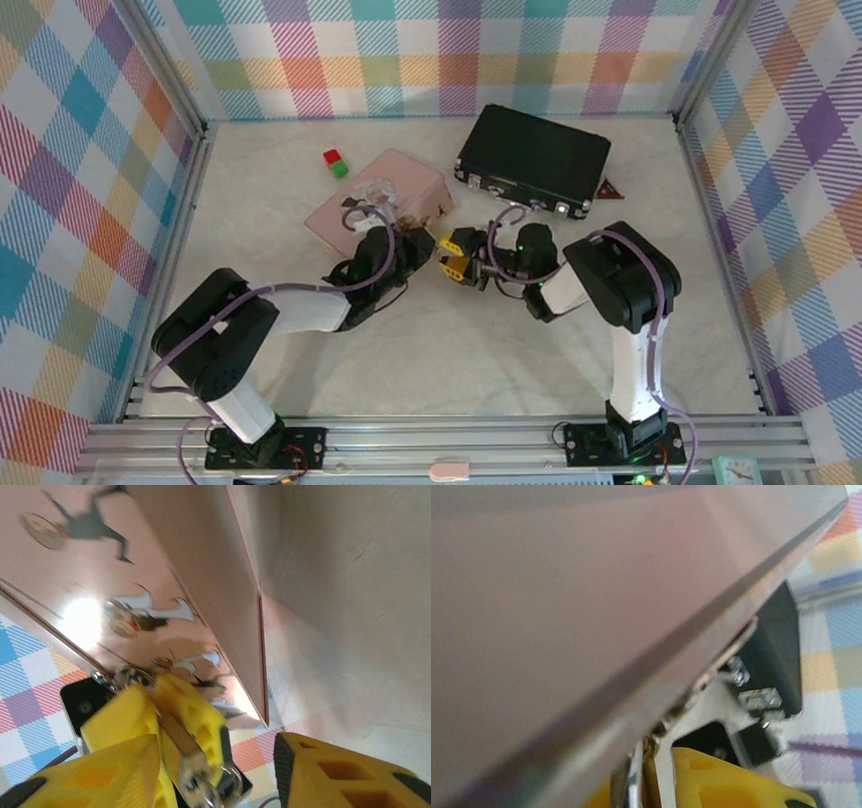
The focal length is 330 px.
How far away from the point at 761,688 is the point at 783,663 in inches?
1.39

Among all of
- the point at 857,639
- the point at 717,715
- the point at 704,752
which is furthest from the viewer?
the point at 857,639

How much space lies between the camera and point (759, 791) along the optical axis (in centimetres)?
6.7

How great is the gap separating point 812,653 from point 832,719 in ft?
0.479

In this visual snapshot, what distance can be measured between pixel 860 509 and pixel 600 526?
0.595 m

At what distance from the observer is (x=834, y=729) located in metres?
0.637

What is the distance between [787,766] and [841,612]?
1.245 ft

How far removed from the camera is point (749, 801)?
6.9 centimetres

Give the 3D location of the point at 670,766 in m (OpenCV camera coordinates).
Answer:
(0.019, 0.097, 0.267)

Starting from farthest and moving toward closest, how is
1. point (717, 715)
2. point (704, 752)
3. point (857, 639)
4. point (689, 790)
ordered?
point (857, 639) > point (717, 715) > point (704, 752) > point (689, 790)

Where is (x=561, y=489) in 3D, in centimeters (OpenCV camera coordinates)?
(-2.1, -3.9, 8.1)

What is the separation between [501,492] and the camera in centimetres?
7.2

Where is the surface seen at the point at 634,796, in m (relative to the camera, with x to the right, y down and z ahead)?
(-0.002, 0.029, 0.064)

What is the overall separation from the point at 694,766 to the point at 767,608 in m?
0.293

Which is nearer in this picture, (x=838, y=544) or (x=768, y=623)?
(x=768, y=623)

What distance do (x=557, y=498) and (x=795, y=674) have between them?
1.205ft

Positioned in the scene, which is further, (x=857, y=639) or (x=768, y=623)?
(x=857, y=639)

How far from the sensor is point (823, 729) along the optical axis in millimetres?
647

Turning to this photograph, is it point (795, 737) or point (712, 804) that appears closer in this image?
point (712, 804)

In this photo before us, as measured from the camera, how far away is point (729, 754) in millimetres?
189

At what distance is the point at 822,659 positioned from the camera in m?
0.697

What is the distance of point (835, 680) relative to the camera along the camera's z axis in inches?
26.25

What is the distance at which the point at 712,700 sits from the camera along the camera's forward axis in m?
0.354
